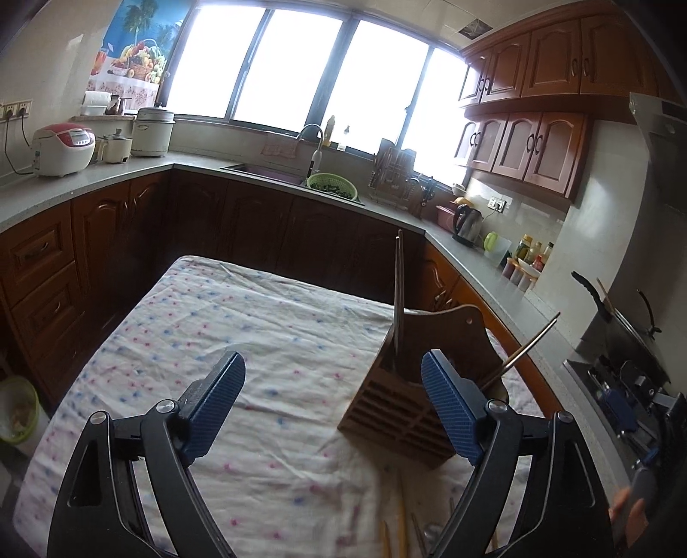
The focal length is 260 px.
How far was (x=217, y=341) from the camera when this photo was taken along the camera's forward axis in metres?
0.340

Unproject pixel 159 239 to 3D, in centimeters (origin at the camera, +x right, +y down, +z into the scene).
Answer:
(-97.3, -24.0, 127.2)

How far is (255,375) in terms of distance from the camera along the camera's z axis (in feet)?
1.033

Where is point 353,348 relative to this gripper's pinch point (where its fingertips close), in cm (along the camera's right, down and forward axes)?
(3.7, 7.4, 29.0)

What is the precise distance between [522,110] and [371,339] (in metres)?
1.455

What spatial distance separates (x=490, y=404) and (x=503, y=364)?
22.2 centimetres

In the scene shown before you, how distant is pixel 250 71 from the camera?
150.6 cm

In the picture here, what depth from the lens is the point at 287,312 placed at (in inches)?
17.73

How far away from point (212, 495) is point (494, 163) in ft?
5.503

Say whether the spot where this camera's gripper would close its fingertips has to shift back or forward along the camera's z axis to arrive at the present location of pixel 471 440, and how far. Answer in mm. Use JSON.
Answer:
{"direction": "back", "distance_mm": 68}

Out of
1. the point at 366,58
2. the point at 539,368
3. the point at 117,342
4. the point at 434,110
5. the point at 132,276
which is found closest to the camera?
the point at 117,342

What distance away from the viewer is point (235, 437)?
23.0 cm

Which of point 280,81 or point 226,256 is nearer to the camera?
point 226,256

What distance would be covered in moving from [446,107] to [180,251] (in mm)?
2189

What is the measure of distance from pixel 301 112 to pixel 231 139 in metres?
0.560

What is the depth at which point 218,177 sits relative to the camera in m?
1.190

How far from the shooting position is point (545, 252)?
0.995 metres

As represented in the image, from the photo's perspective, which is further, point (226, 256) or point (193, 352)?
point (226, 256)

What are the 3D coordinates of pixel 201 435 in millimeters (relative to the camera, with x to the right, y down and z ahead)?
(-42, 50, 68)

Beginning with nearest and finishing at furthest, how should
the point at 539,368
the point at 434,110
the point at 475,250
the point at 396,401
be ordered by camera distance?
the point at 396,401, the point at 539,368, the point at 475,250, the point at 434,110

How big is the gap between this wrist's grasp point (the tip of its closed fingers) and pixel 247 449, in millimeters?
186

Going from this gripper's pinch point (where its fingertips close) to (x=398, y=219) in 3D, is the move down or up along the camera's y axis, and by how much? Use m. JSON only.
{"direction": "up", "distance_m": 0.363}

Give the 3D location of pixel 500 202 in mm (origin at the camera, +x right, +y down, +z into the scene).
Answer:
(1143, -535, 1463)

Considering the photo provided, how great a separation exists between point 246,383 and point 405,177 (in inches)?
63.70

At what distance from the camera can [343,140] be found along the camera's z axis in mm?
1659

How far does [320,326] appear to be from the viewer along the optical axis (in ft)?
1.465

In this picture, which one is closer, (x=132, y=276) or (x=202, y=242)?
(x=132, y=276)
